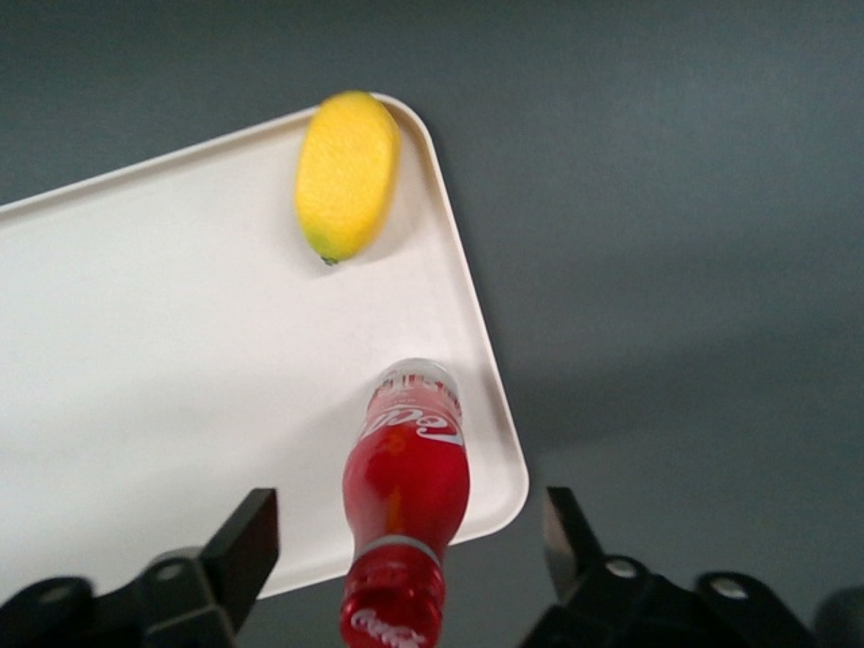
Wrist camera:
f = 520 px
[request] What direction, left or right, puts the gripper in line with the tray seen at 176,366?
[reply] left
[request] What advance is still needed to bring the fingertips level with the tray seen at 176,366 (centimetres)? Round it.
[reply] 15 centimetres
